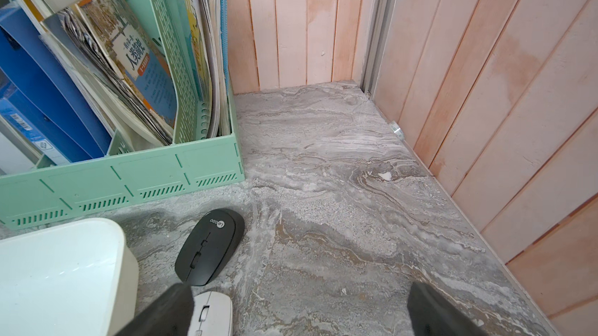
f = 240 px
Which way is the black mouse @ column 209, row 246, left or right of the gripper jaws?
Left
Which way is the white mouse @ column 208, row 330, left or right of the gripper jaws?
Left
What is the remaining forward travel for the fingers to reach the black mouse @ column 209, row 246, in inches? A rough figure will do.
Roughly 6 inches
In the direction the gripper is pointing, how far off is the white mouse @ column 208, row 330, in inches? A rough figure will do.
Roughly 3 inches
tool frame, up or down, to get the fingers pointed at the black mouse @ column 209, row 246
Down
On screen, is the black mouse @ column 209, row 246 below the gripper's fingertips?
No
